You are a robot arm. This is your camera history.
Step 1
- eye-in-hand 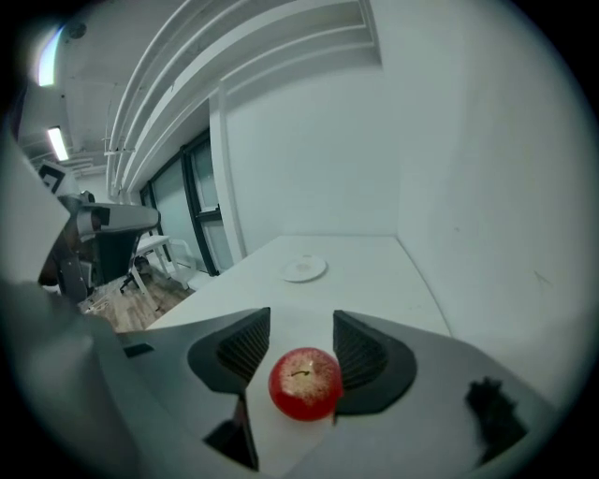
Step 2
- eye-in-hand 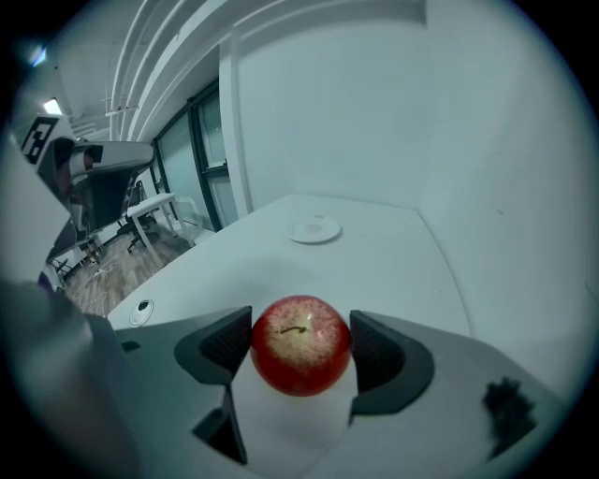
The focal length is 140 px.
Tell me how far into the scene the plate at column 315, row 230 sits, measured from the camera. 14.5 inches
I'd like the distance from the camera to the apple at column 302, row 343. 2.8 inches
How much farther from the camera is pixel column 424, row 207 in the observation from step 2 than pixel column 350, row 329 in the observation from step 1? 12.9 inches
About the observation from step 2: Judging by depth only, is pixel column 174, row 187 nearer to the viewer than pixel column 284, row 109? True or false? false
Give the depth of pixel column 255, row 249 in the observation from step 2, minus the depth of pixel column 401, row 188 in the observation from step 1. -6.9 inches
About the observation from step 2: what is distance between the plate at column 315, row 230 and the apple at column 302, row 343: 12.2 inches
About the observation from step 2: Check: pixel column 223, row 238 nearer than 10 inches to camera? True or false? false
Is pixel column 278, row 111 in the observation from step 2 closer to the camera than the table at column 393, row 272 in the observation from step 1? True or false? false
